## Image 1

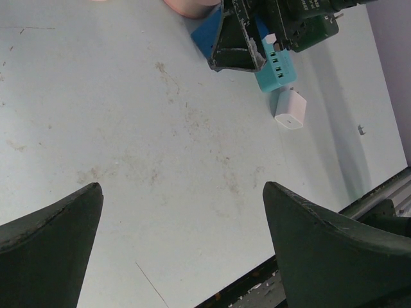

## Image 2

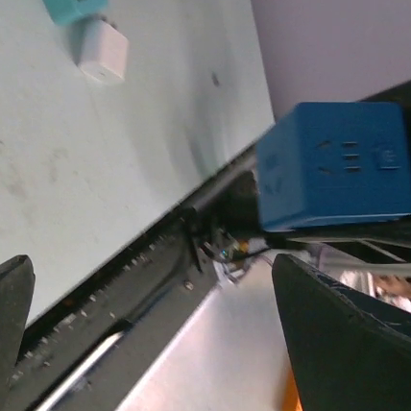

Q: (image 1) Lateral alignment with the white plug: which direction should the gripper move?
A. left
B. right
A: B. right
